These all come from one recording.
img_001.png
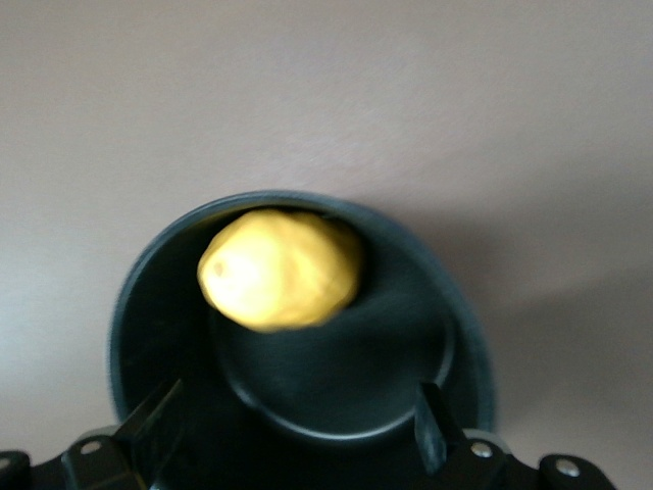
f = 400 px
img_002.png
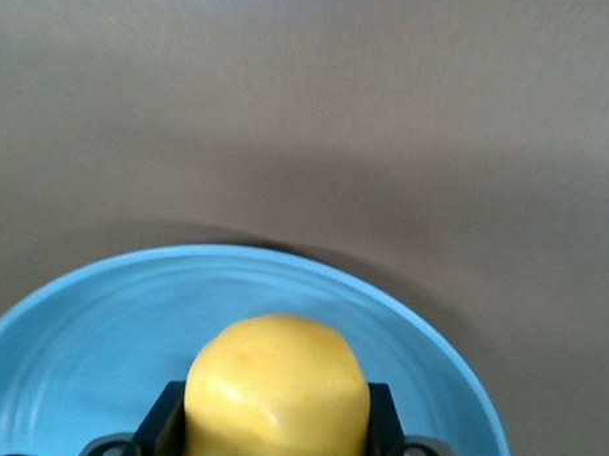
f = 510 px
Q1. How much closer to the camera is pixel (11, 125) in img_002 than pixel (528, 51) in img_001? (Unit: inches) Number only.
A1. 1.4

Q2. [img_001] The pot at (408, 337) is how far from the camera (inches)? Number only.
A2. 8.6

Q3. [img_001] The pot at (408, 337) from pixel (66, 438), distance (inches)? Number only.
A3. 11.2

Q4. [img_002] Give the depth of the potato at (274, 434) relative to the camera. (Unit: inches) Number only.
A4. 5.0

